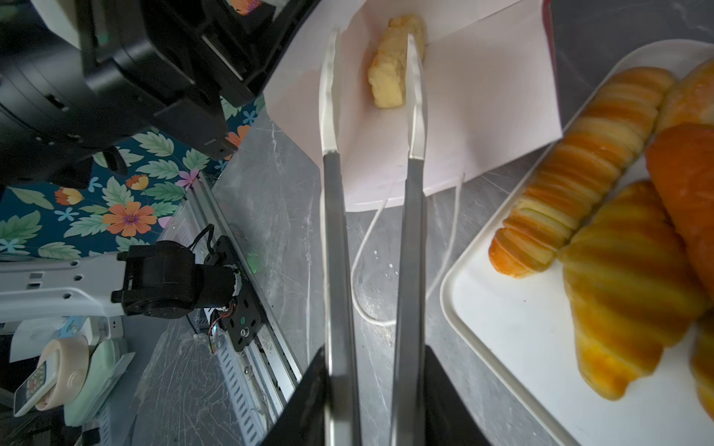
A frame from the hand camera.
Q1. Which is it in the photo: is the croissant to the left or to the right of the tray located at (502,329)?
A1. Right.

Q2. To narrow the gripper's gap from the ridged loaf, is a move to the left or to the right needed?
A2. Right.

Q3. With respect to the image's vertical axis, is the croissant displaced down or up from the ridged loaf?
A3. Down.

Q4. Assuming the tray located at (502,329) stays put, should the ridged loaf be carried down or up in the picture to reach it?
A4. Down.

